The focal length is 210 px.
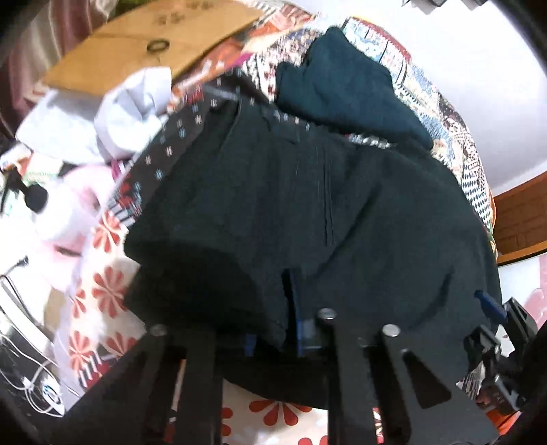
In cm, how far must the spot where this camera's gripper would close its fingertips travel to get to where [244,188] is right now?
5.7

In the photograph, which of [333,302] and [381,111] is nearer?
[333,302]

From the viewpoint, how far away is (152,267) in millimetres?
85

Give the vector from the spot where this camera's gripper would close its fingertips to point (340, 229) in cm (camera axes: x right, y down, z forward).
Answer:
(4.4, -2.9, 0.4)

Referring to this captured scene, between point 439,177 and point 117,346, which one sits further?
point 439,177

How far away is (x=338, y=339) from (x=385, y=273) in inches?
3.04

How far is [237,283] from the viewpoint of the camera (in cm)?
8.2

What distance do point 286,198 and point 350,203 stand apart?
0.047 metres

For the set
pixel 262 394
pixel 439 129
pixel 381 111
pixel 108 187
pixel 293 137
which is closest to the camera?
pixel 262 394

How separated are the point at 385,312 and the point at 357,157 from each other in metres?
0.122

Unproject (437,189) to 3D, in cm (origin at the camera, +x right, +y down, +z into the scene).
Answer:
(14.4, -2.7, 14.4)

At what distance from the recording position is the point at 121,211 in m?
0.141

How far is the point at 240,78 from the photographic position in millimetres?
196

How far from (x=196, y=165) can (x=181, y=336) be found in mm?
93

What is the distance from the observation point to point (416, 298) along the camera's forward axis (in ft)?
0.371

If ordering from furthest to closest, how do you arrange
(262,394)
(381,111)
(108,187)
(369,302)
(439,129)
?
(439,129), (381,111), (108,187), (369,302), (262,394)

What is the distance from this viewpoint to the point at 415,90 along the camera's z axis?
0.413 metres

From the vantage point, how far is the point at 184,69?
9.72 inches

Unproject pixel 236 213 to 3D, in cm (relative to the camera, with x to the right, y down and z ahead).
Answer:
(-2.0, -0.4, 11.1)

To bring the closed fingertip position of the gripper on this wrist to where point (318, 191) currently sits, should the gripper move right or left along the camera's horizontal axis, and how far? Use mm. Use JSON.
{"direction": "right", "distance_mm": 31}

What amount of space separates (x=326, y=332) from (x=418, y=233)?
0.111m

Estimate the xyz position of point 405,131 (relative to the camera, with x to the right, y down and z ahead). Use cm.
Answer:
(19.1, -13.0, 24.4)

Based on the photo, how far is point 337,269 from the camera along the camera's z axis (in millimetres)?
123

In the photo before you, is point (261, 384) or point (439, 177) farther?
point (439, 177)

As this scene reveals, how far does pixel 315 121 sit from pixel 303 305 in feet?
0.772

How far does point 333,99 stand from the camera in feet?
0.821

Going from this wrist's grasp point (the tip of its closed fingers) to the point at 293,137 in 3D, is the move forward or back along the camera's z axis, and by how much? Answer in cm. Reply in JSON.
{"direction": "forward", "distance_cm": 2.9}
